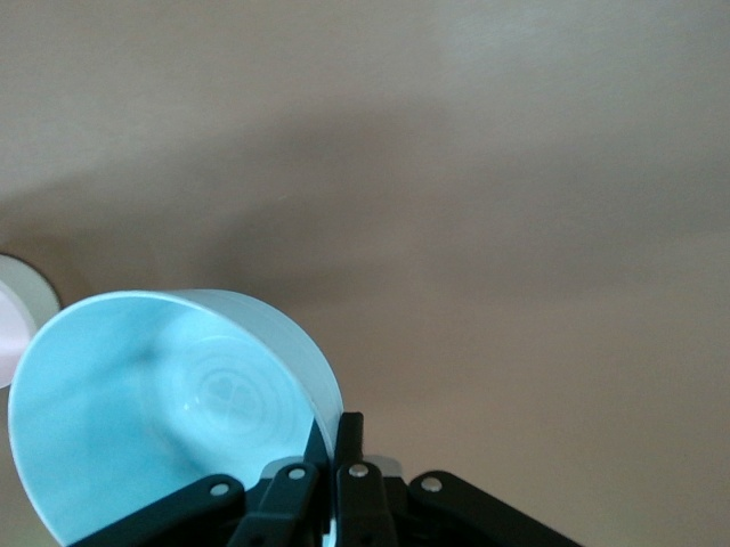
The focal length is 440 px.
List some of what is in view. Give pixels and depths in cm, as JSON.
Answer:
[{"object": "nested bowls", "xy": [21, 294], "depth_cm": 36.1}]

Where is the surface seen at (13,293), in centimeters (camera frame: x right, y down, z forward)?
(-28.8, 1.5, 35.5)

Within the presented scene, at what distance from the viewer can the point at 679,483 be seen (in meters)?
0.417

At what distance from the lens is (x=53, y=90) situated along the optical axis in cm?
33.8

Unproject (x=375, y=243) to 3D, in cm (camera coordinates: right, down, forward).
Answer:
(0.6, -2.6, 35.9)

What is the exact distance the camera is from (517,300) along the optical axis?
0.363 m

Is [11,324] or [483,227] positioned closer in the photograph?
[483,227]

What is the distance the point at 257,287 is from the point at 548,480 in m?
0.339

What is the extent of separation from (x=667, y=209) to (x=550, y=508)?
0.316 meters

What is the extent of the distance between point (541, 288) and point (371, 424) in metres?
0.205

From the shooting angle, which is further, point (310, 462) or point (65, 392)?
point (65, 392)

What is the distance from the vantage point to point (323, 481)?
4.92 inches

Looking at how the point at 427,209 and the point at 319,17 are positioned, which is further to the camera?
the point at 427,209

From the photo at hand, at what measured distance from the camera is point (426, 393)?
410 millimetres

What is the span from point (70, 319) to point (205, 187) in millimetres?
229

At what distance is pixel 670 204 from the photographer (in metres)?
0.318

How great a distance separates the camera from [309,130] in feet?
1.080

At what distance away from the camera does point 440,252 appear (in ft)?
1.166
